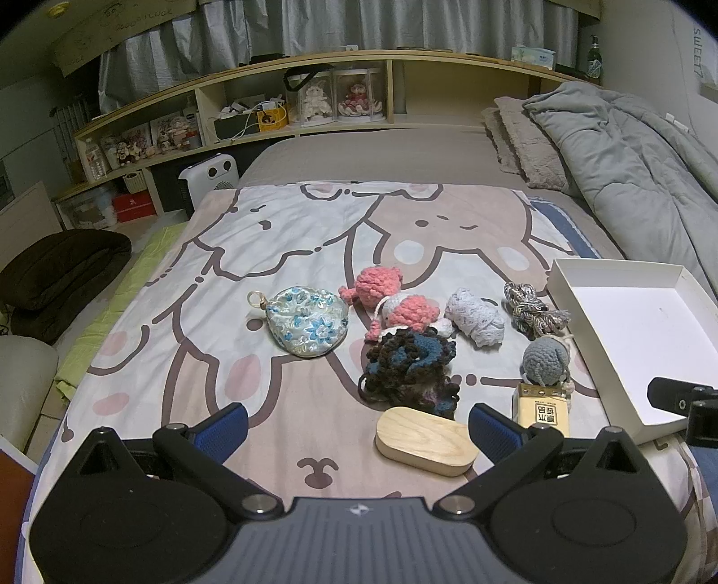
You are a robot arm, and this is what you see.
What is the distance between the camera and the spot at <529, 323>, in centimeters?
37.5 cm, roughly.
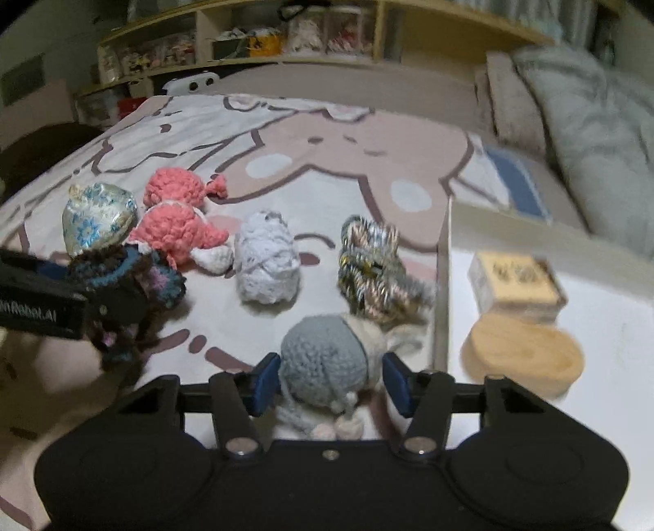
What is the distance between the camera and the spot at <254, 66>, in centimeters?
91.8 cm, roughly.
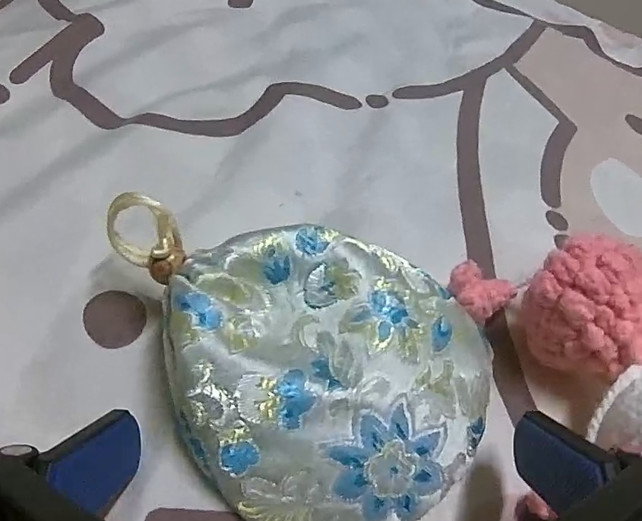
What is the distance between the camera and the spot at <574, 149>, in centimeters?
28.7 cm, roughly.
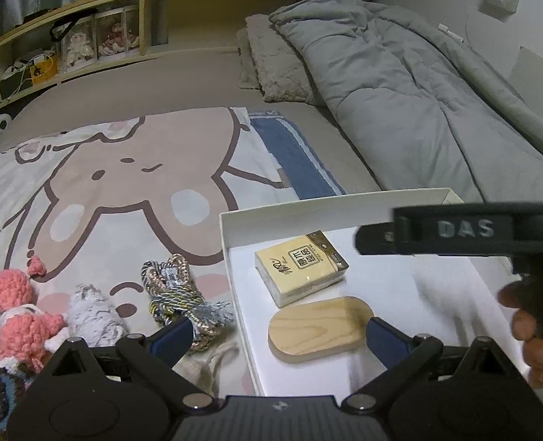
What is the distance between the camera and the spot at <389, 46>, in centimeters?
55.0 cm, roughly.
